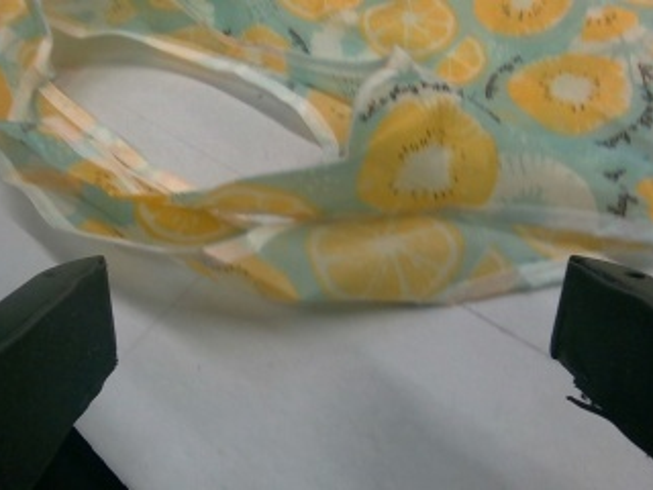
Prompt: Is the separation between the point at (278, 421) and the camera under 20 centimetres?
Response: Yep.

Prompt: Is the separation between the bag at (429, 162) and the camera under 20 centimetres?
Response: Yep.

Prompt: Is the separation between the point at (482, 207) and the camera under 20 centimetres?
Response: Yep.

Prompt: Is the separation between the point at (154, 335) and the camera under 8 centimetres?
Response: Nope.

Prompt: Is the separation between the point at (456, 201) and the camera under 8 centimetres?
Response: Nope.

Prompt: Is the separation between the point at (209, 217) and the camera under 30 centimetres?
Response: Yep.

